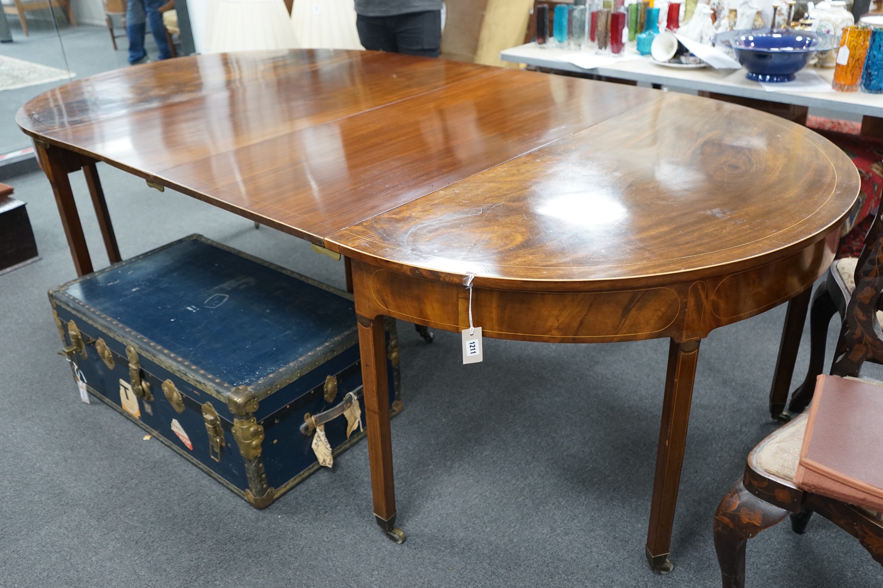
Looking at the picture, what's the actual width of the mahogany dining table at (480, 204)? Give it in m.
1.13
which is larger the orange glass vase at (851, 58) or the blue ceramic bowl
blue ceramic bowl
need width of the tapered table leg at (671, 451)
Give it in m.
0.06
For the log: distance between the blue ceramic bowl at (774, 51) and the white plate at (682, 65)? Give it in m.
0.44
Is the orange glass vase at (851, 58)'s width under 0.041 metres?
No.
The tapered table leg at (671, 451) length? Give it in m.
0.52
